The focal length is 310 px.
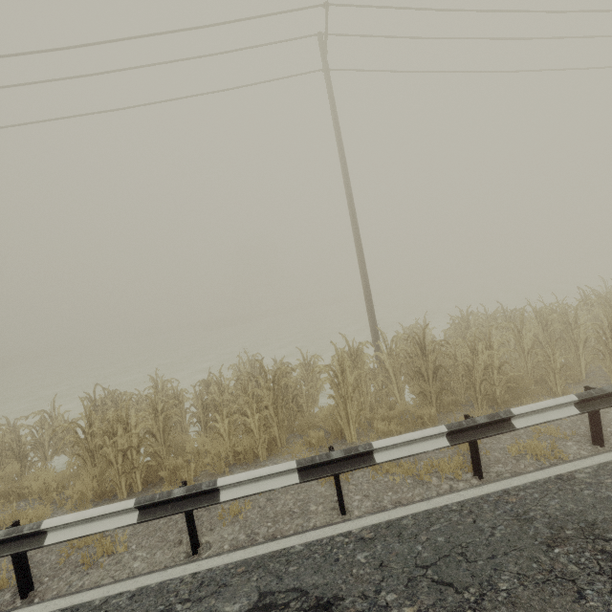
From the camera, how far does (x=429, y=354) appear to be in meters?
6.56

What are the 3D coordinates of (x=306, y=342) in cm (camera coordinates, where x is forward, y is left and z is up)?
(2408, -4, -290)

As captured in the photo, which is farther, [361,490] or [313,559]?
[361,490]

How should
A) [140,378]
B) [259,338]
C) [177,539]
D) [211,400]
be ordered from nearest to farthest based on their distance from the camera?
[177,539], [211,400], [140,378], [259,338]

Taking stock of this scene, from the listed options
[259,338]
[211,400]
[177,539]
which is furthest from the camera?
[259,338]

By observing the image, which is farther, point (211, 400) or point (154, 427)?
point (211, 400)

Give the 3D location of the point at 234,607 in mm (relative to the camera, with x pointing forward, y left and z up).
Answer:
(2980, 694, -2939)

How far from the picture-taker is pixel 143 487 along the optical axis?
5.80 m

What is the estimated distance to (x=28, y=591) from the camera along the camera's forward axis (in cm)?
379

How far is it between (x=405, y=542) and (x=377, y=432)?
2.83 metres

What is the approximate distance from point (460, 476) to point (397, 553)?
1.70 metres

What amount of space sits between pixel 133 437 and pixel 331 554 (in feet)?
13.8

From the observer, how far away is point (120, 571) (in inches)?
153

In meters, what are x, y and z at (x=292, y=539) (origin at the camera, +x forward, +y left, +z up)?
(3.75, 0.17, -2.86)

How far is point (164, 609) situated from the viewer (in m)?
3.10

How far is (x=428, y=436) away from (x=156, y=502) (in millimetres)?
3499

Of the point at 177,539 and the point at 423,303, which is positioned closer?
the point at 177,539

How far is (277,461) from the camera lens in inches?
234

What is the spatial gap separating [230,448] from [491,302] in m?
27.6
